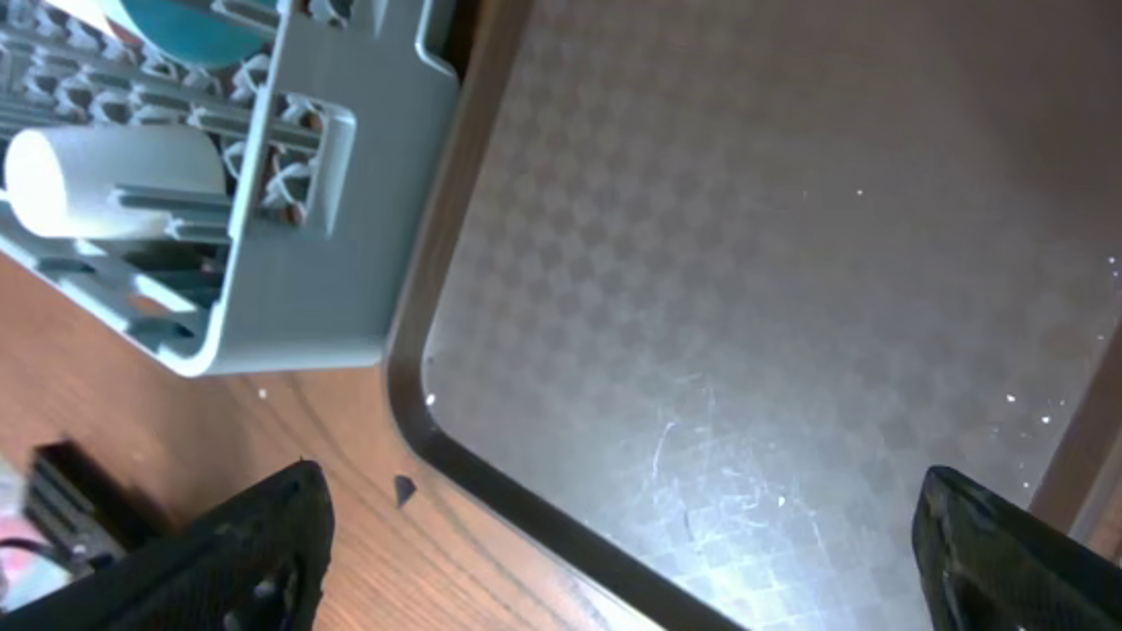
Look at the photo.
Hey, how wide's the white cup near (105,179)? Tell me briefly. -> Somewhere near 6.3 centimetres.
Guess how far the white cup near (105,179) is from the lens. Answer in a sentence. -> That's 35.6 centimetres.
